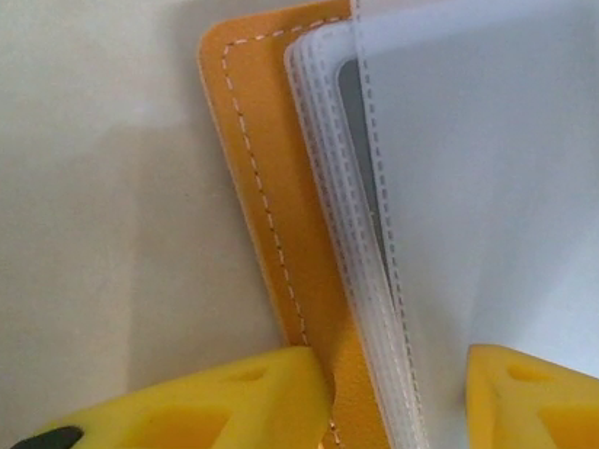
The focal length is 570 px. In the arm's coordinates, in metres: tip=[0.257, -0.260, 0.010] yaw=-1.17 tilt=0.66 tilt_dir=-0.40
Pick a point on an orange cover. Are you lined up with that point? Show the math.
Orange cover: pixel (250, 159)
Where the gripper would land if lowered straight down: (383, 371)
Offset right in the picture ~ -0.023 m
Offset up in the picture ~ 0.036 m
Picture right, in the arm's axes = (cos(yaw), sin(yaw)) = (cos(-1.17), sin(-1.17)) = (0.390, -0.921)
Picture up, in the arm's axes = (-sin(yaw), cos(yaw)) = (0.921, 0.390)
Move = offset right * picture right + offset up * picture up = -0.023 * (0.390, -0.921) + 0.036 * (0.921, 0.390) = (0.024, 0.035) m
Goal = tip + move = (0.257, -0.260) + (0.024, 0.035) = (0.281, -0.225) m
Length of the move = sqrt(0.024**2 + 0.035**2) = 0.042 m
Lined up (within 0.02 m)? 0.042 >= 0.02, so no
